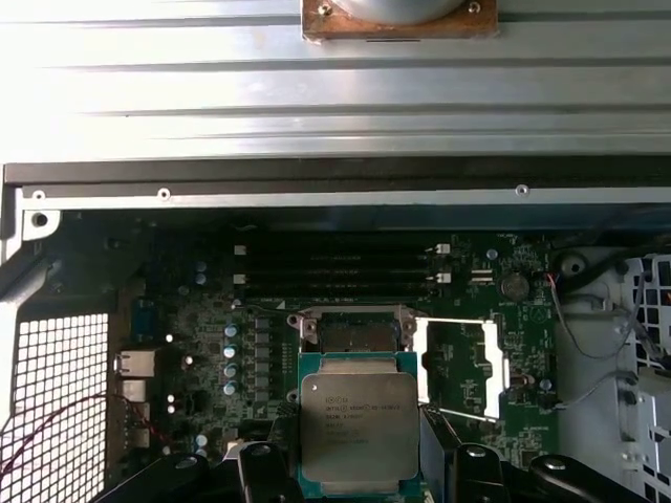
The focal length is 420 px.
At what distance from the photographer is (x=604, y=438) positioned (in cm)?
31.2

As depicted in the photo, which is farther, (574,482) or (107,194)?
(107,194)

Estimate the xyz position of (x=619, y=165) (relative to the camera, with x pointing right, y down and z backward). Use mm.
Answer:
(111, -36, -161)

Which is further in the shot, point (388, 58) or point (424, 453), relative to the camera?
point (388, 58)

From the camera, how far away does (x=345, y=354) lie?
167mm

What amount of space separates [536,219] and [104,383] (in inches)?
11.90

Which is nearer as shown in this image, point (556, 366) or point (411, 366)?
point (411, 366)

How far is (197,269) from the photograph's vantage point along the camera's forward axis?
313mm

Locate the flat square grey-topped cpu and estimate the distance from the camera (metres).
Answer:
(356, 424), 0.150 metres

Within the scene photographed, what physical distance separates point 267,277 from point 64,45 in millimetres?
267

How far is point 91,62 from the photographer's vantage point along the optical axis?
0.345m

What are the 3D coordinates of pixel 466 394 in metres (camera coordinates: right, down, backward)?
(0.095, 0.101, -0.303)

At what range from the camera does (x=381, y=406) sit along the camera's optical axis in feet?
0.493

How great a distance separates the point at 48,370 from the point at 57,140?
0.697 ft

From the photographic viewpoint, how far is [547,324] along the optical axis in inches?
12.03

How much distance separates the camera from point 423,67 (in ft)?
1.107

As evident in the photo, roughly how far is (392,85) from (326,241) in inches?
5.56

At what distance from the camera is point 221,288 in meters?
0.312
